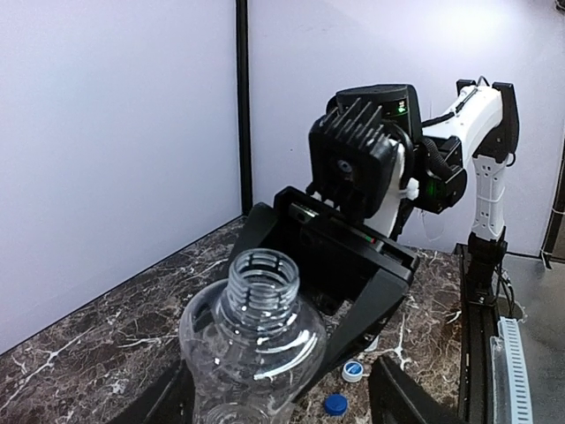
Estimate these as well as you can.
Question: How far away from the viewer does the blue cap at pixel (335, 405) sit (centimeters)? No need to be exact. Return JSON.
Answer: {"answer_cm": 34}

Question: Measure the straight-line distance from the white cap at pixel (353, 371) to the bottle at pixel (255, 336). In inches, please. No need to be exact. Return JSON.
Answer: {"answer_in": 14}

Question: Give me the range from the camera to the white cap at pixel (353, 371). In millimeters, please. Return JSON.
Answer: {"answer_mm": 394}

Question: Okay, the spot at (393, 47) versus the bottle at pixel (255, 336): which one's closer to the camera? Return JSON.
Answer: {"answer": "bottle at pixel (255, 336)"}

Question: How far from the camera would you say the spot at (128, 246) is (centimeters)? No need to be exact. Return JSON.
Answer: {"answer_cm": 68}

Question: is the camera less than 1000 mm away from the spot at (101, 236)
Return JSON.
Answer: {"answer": true}

